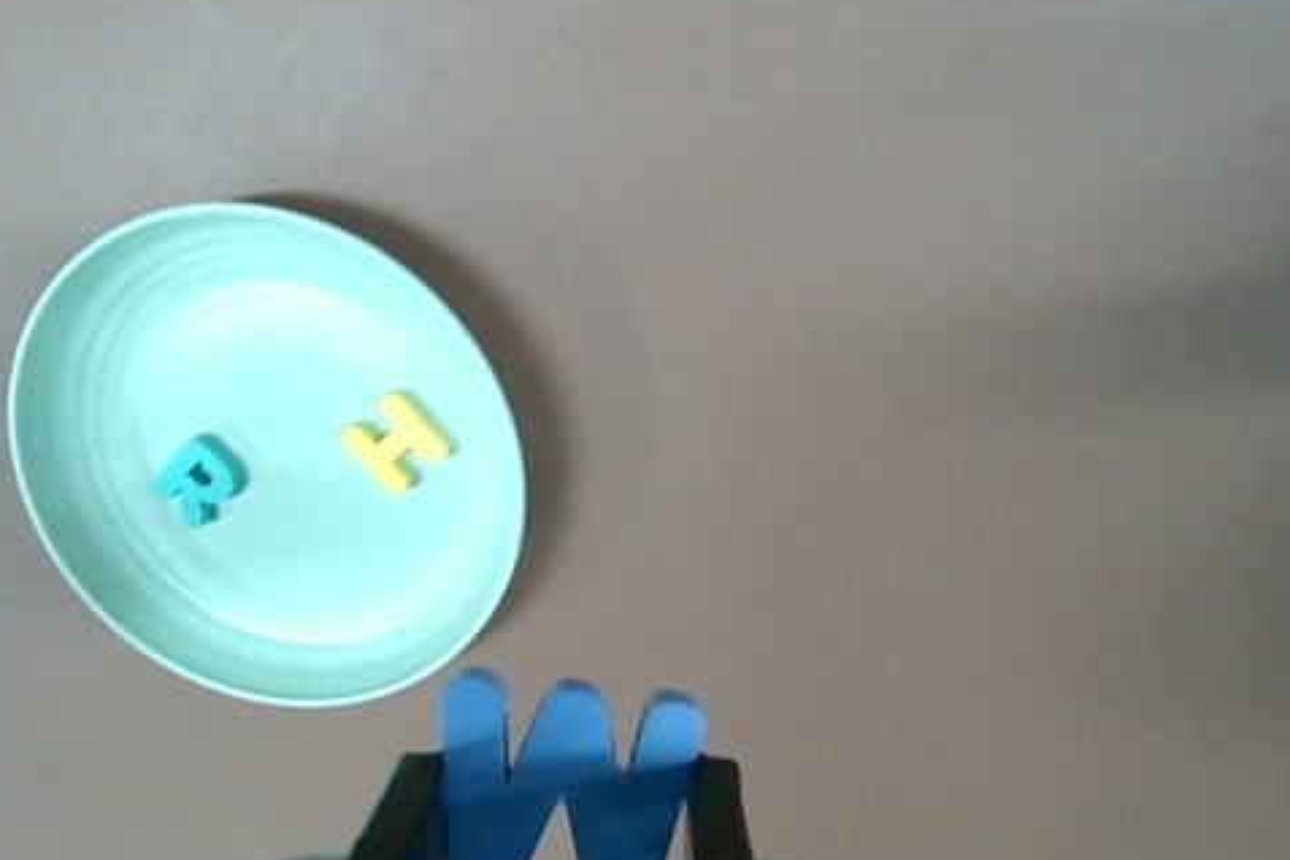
> Which object, the blue zigzag letter at column 498, row 809 or the mint green plate at column 247, row 328, has more distance to the camera?
1) the mint green plate
2) the blue zigzag letter
1
> What's the distance between the mint green plate at column 247, row 328 and the blue zigzag letter at column 498, row 809?
1) 28.4 centimetres
2) 44.9 centimetres
3) 70.9 centimetres
1
> With the gripper opened to 30 centimetres, will the mint green plate at column 247, row 328 fit between the fingers?
1) No
2) Yes
2
